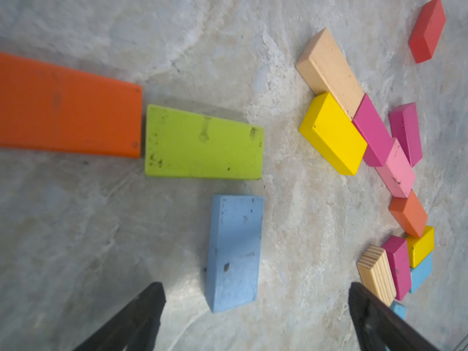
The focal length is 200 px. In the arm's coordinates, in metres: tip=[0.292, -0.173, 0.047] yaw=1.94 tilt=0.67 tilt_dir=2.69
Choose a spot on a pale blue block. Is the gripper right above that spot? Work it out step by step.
Pale blue block: at (235, 252)
Going straight down, the gripper lands at: (241, 273)
Gap right in the picture ≈ -0.003 m
Gap up in the picture ≈ 0.012 m
Picture right, in the arm's axes = (cos(yaw), sin(yaw)) = (cos(1.94), sin(1.94)) = (-0.361, 0.933)
Picture up, in the arm's axes = (-sin(yaw), cos(yaw)) = (-0.933, -0.361)
Move = gap right · picture right + gap up · picture up = -0.003 · (-0.361, 0.933) + 0.012 · (-0.933, -0.361) = (-0.010, -0.007) m
New position = tip + move = (0.292, -0.173) + (-0.010, -0.007) = (0.282, -0.180) m
Length of the move = √((-0.010)² + (-0.007)²) = 0.012 m
Lined up (within 0.02 m)? 0.012 < 0.02, so yes
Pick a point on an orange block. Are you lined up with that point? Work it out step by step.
Orange block: at (56, 103)
Going straight down, the gripper lands at: (241, 273)
Gap right in the picture ≈ -0.073 m
Gap up in the picture ≈ 0.077 m
Picture right, in the arm's axes = (cos(yaw), sin(yaw)) = (cos(1.94), sin(1.94)) = (-0.361, 0.933)
Picture up, in the arm's axes = (-sin(yaw), cos(yaw)) = (-0.933, -0.361)
Move = gap right · picture right + gap up · picture up = -0.073 · (-0.361, 0.933) + 0.077 · (-0.933, -0.361) = (-0.045, -0.096) m
New position = tip + move = (0.292, -0.173) + (-0.045, -0.096) = (0.247, -0.269) m
Length of the move = √((-0.045)² + (-0.096)²) = 0.106 m
Lined up (within 0.02 m)? 0.106 ≥ 0.02, so no
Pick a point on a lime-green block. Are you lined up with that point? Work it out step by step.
Lime-green block: at (204, 143)
Going straight down, the gripper lands at: (241, 273)
Gap right in the picture ≈ -0.021 m
Gap up in the picture ≈ 0.067 m
Picture right, in the arm's axes = (cos(yaw), sin(yaw)) = (cos(1.94), sin(1.94)) = (-0.361, 0.933)
Picture up, in the arm's axes = (-sin(yaw), cos(yaw)) = (-0.933, -0.361)
Move = gap right · picture right + gap up · picture up = -0.021 · (-0.361, 0.933) + 0.067 · (-0.933, -0.361) = (-0.055, -0.044) m
New position = tip + move = (0.292, -0.173) + (-0.055, -0.044) = (0.237, -0.217) m
Length of the move = √((-0.055)² + (-0.044)²) = 0.070 m
Lined up (within 0.02 m)? 0.070 ≥ 0.02, so no
